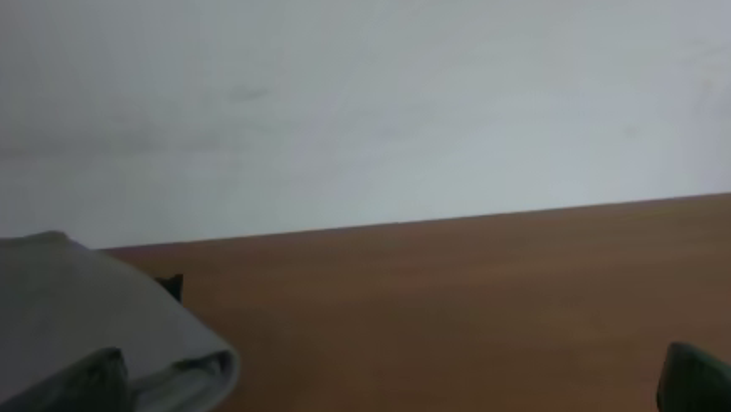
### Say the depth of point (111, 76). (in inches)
The camera is 22.6 inches from point (111, 76).

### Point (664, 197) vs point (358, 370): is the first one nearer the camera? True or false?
false

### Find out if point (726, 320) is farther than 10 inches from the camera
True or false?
true

